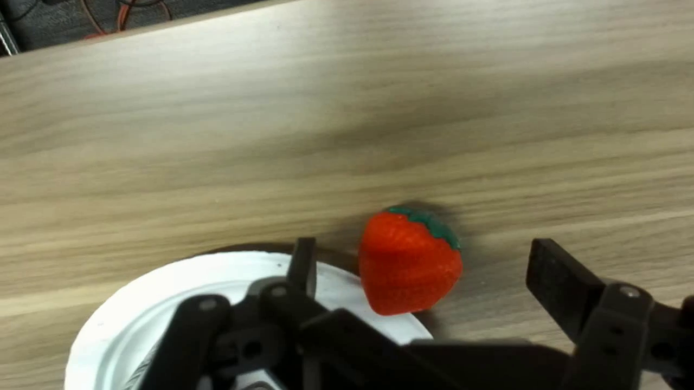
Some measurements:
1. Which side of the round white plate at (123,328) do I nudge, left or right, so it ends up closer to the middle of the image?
Left
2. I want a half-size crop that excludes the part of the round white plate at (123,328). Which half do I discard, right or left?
Left
